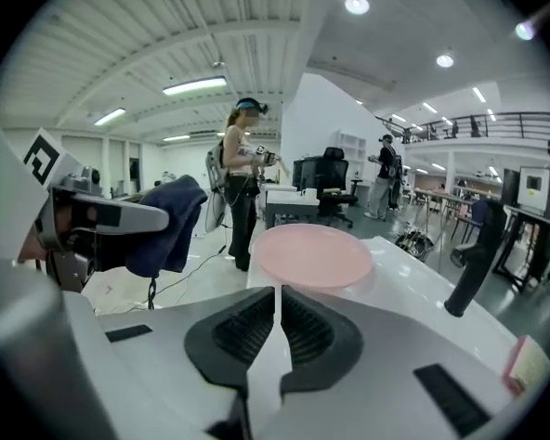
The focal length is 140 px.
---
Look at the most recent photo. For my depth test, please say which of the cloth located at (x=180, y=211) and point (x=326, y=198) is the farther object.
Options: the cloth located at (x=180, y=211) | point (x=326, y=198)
point (x=326, y=198)
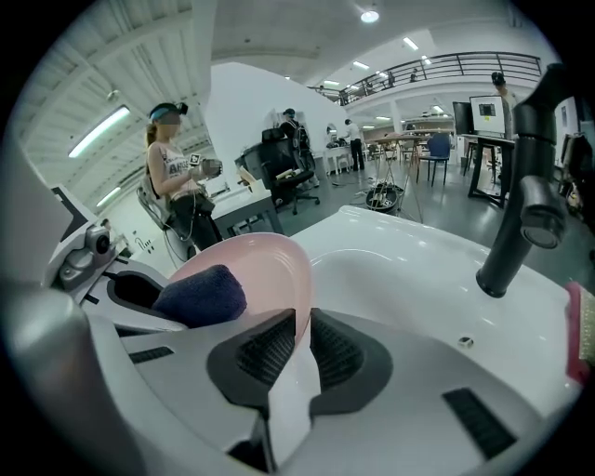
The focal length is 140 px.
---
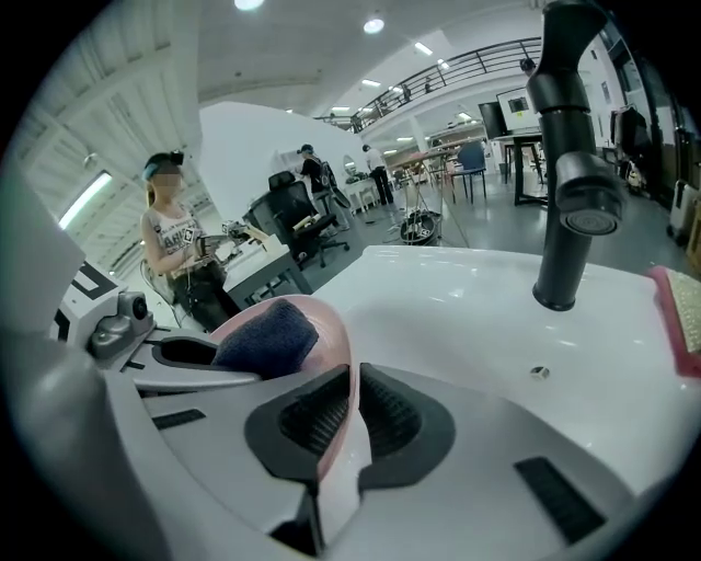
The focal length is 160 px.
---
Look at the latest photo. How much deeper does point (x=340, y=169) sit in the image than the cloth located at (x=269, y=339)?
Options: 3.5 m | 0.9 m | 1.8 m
3.5 m
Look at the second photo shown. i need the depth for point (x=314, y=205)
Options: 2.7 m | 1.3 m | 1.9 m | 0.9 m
1.9 m
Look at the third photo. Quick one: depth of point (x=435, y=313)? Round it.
0.2 m
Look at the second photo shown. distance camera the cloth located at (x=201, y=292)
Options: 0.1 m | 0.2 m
0.1 m
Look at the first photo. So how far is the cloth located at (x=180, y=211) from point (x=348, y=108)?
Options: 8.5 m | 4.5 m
4.5 m
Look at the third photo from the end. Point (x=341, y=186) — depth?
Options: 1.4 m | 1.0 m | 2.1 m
2.1 m
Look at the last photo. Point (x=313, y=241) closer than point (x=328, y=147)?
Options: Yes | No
Yes
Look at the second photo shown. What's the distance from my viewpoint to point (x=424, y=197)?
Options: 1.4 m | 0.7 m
1.4 m
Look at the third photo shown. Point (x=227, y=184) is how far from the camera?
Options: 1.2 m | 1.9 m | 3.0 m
1.9 m
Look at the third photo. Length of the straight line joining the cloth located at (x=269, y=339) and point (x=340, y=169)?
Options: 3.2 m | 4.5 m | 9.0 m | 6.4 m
4.5 m
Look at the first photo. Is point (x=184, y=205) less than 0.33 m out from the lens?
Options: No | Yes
Yes
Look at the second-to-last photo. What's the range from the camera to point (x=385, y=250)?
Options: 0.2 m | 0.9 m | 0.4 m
0.2 m
